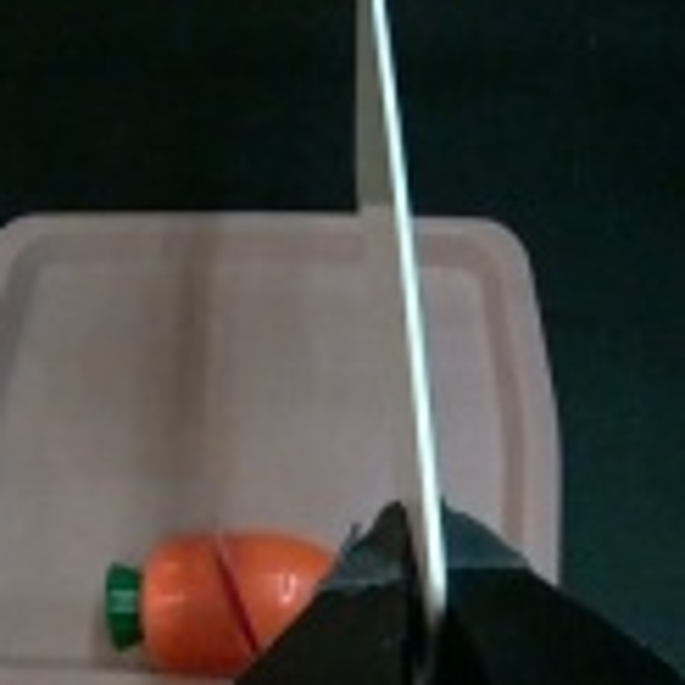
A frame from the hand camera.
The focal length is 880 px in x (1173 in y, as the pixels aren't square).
The camera sees the pink cutting board at (52, 359) at a depth of 0.357 m.
From where the picture was taken, pixel (598, 648) is about 0.092 m away.
Straight-line distance, the carrot at (236, 598) to pixel (671, 364): 0.190 m.
The distance from pixel (97, 270) to the pink cutting board at (52, 359) is 0.037 m.
In this image, the depth of the carrot at (236, 598) is roughly 0.279 m.
